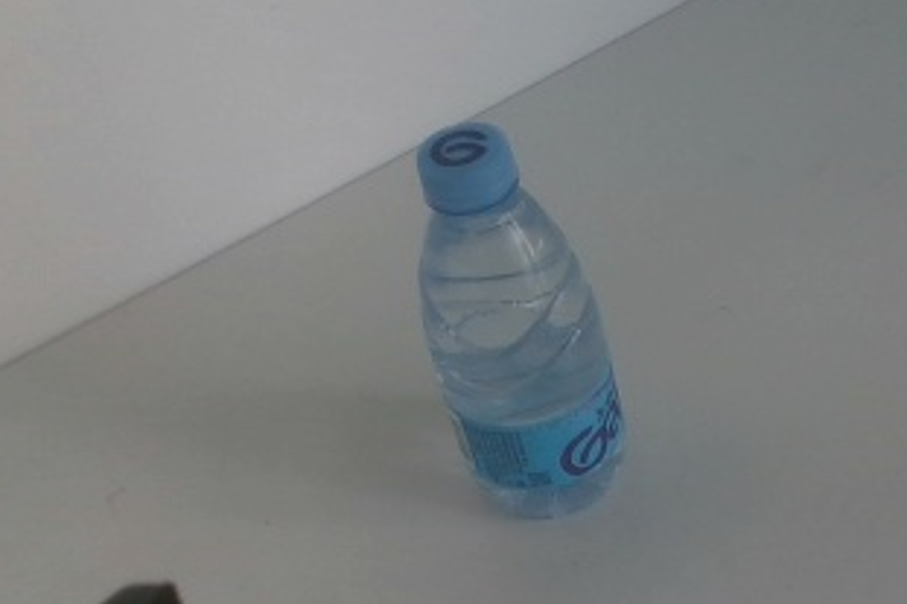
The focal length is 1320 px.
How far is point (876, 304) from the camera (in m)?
0.570
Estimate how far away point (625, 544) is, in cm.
50.9
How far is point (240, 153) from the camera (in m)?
0.659
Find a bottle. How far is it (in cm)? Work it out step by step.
Location: (505, 296)
Edges: (430, 344), (592, 295)
Span in the image = √((592 - 430)² + (344 - 295)²) = 169 px
True span ≈ 6.1 cm
Depth = focal length · true span / span in the image = 1320 · 6.1 / 169 = 47.6 cm
